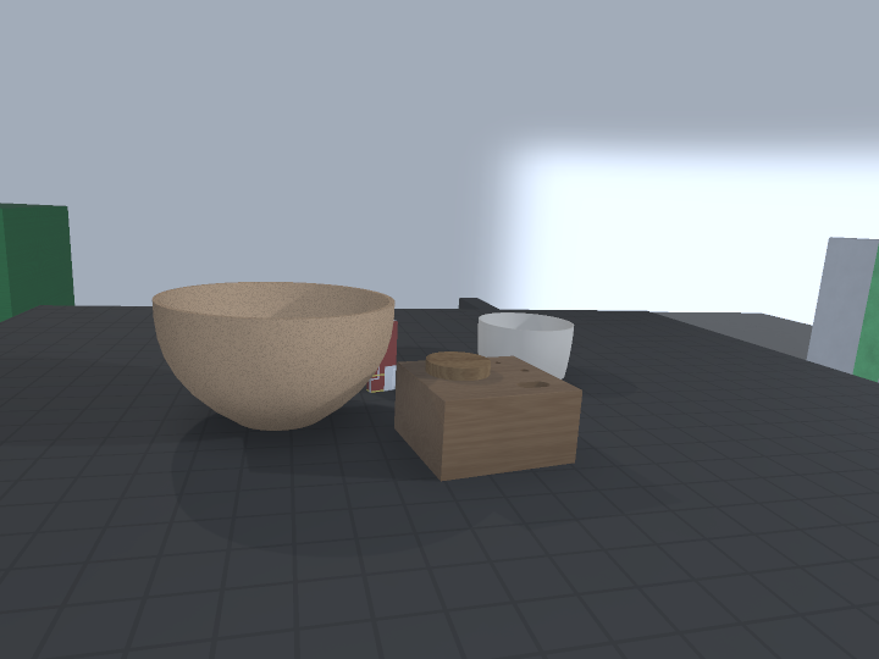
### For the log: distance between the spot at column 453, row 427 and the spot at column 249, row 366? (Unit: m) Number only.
0.145

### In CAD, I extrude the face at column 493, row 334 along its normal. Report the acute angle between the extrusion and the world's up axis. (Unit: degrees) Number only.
88

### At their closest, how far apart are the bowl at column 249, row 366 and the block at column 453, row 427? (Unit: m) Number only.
0.013

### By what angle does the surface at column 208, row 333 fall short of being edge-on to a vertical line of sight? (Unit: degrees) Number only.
3

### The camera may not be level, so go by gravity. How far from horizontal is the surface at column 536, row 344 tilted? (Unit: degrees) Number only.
88

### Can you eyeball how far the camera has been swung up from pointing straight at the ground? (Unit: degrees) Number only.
78

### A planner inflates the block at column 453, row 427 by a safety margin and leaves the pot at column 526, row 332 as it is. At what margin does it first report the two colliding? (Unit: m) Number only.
0.109

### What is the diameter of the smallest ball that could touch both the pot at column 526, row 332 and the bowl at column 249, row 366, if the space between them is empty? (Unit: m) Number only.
0.150

